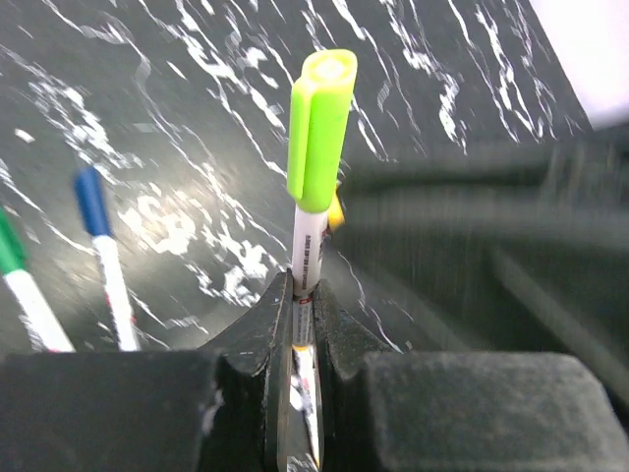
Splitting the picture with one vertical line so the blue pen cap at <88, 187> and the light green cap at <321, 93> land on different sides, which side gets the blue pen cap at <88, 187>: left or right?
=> left
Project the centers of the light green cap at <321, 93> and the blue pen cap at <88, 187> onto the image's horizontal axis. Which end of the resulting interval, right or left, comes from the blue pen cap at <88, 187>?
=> left
